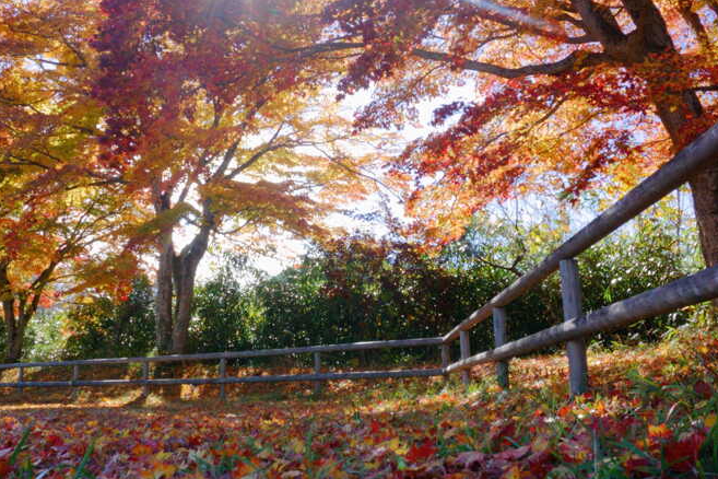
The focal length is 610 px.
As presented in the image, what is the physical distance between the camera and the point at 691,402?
1.91 metres

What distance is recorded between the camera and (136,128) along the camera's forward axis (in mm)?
8793

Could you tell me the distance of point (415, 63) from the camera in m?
7.46

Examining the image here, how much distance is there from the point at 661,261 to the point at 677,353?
5.51 metres

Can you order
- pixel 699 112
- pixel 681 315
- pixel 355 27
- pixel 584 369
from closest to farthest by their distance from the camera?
pixel 584 369, pixel 355 27, pixel 699 112, pixel 681 315

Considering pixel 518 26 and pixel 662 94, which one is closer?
pixel 662 94

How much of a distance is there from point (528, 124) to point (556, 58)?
3.94 feet

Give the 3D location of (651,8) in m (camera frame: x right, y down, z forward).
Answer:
(3.10, -2.46, 6.63)

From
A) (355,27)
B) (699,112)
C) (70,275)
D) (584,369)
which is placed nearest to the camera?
(584,369)

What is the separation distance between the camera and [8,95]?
10643mm

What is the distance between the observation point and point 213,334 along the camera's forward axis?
48.5 feet

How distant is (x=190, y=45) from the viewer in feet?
23.2

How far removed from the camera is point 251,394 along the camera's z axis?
11.6 m

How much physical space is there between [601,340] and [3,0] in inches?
461

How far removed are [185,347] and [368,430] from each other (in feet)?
37.4

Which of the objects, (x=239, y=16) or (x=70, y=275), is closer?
(x=239, y=16)

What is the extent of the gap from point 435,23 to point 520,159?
2.66 m

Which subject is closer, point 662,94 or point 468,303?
point 662,94

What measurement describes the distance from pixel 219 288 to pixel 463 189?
849 centimetres

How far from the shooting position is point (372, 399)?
7516 millimetres

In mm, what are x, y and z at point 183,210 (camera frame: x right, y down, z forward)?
(-3193, -528, 10969)

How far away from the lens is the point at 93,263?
12553 mm

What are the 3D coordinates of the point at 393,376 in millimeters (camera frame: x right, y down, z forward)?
(518, 2073, 9408)
